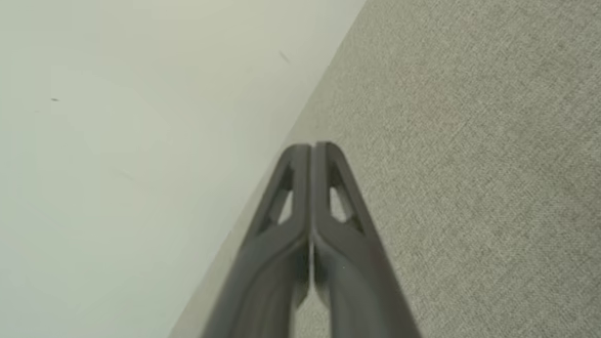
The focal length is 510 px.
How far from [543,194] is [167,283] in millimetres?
696

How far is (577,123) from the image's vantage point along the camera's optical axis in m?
0.190

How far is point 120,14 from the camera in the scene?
57.2cm

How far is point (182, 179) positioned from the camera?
2.332 ft

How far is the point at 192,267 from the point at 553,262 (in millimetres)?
672

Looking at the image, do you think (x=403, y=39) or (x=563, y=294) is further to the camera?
(x=403, y=39)

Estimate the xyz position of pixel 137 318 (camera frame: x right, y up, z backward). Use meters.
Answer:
(-0.260, -0.238, -0.827)

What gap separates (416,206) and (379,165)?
0.064 metres

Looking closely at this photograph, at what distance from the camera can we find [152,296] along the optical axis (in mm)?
809

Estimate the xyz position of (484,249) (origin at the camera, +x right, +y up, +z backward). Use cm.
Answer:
(7.9, -3.4, -21.1)

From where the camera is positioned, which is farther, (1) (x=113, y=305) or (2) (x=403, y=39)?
(1) (x=113, y=305)

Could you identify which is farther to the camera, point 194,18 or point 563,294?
point 194,18

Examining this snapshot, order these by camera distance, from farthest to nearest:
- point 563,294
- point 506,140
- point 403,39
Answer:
point 403,39 > point 506,140 > point 563,294

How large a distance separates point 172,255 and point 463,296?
0.624m

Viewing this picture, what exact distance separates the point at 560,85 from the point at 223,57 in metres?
0.489

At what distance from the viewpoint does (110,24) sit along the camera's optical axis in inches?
22.59

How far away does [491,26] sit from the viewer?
26.9 cm

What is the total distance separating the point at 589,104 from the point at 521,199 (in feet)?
0.150

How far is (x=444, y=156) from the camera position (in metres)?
0.262

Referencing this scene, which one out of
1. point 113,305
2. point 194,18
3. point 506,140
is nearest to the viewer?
point 506,140

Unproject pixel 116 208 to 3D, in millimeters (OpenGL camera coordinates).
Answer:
(-257, -54, -717)

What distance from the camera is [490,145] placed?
0.232m

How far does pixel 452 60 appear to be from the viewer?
0.296 metres
